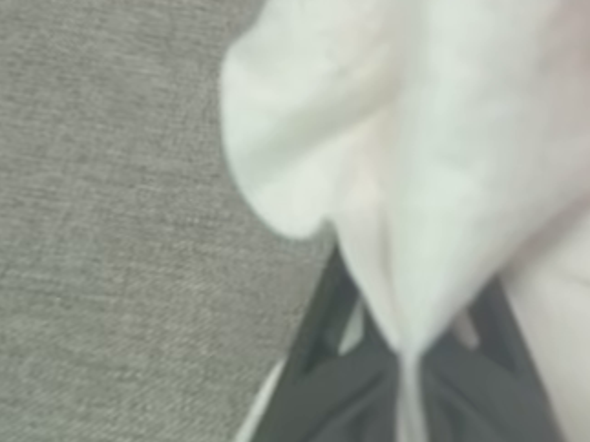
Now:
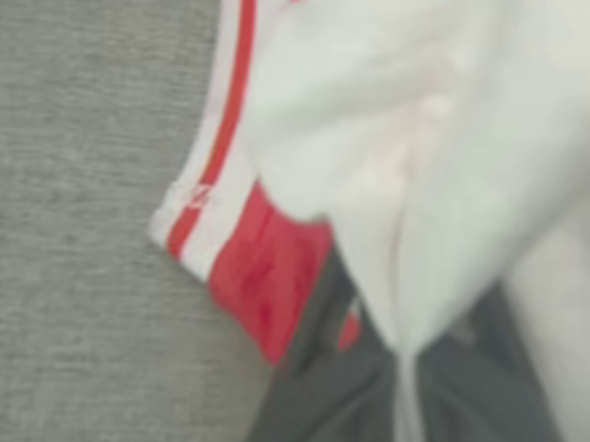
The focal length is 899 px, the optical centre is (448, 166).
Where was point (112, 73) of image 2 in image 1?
out of view
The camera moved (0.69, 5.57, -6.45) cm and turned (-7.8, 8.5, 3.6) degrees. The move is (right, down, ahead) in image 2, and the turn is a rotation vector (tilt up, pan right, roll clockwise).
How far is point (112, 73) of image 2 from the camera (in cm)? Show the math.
Same point in image 1: out of view, so can't triangulate
Estimated depth ≈ 19.5 cm
